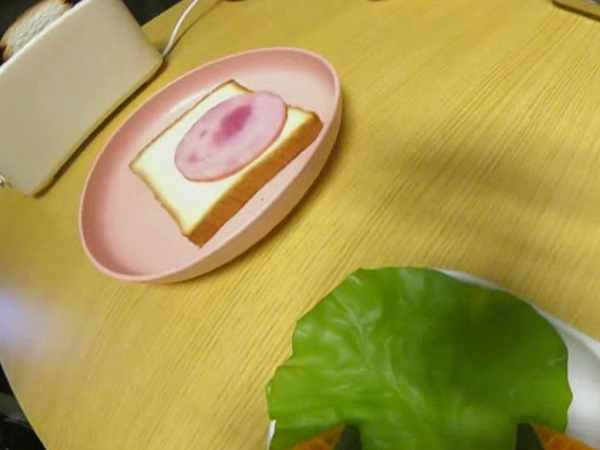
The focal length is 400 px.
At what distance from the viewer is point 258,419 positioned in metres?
0.187

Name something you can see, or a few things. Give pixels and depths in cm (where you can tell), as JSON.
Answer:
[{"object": "toaster", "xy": [56, 89]}, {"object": "plate", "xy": [129, 234], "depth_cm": 27.5}, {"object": "bread slice", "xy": [189, 184], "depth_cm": 25.3}, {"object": "ham round", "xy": [232, 135], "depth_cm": 25.5}]

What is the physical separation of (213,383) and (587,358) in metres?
0.195

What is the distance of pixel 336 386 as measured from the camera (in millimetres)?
153

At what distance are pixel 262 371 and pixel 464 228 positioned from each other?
14.0cm

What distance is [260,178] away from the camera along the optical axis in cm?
24.5

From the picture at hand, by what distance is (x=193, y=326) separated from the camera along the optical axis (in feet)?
0.776

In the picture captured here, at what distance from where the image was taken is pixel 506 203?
0.635 ft

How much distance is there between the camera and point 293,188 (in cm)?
22.4

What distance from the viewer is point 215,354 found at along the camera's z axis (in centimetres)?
21.9

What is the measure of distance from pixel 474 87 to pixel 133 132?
0.913 ft

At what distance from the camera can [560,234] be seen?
17.0cm

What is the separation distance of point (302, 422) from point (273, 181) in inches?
6.27

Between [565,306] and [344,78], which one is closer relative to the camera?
[565,306]

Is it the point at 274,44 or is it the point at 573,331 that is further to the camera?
the point at 274,44

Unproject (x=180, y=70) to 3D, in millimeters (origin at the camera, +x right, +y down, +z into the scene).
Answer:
(-167, -218, 453)

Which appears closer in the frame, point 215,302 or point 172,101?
point 215,302

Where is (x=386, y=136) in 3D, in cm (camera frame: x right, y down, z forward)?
(5.4, -6.8, 25.5)
